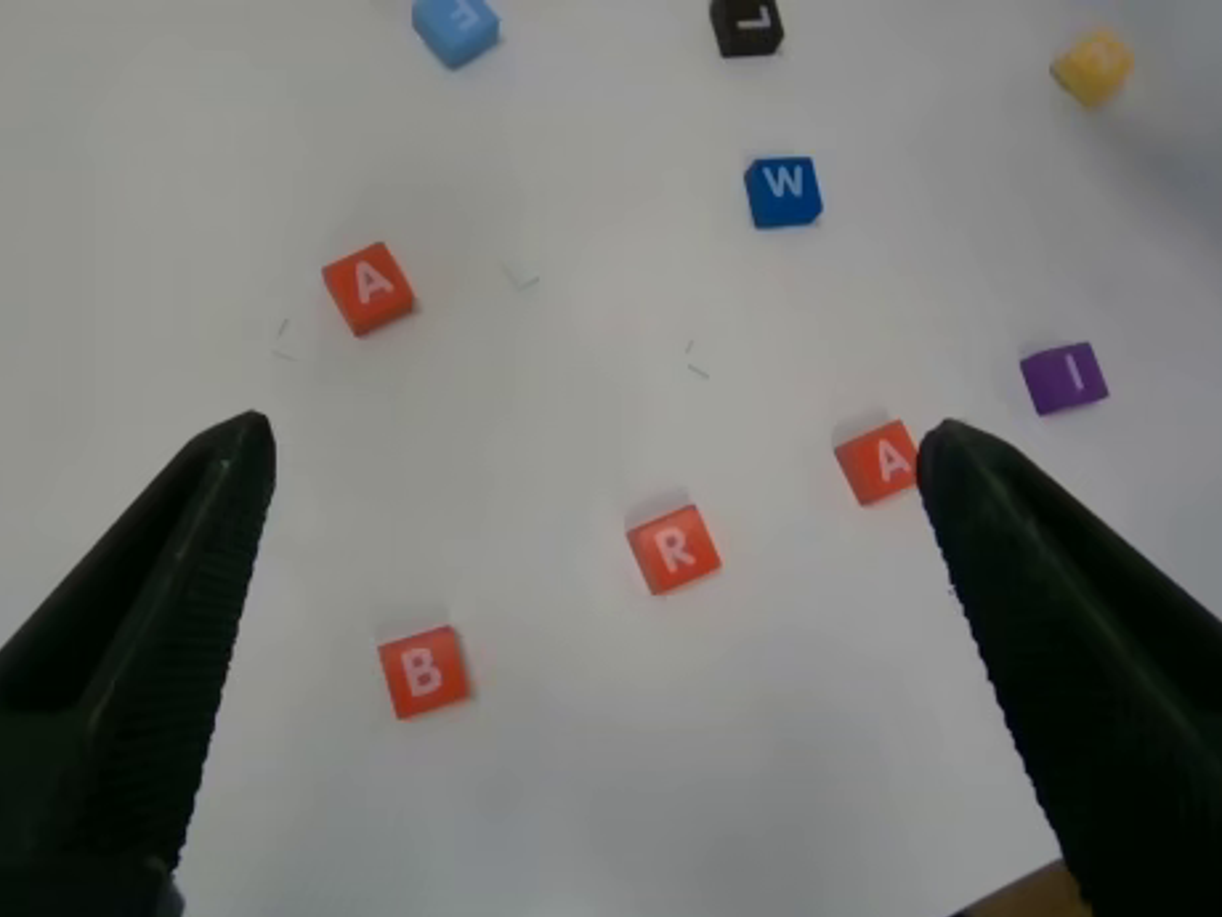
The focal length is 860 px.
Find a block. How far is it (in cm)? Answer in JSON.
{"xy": [365, 277], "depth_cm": 36.6}
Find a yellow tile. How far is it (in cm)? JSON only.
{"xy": [1090, 70], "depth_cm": 45.4}
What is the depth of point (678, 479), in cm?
38.4
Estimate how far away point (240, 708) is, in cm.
33.6
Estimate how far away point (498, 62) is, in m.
0.416
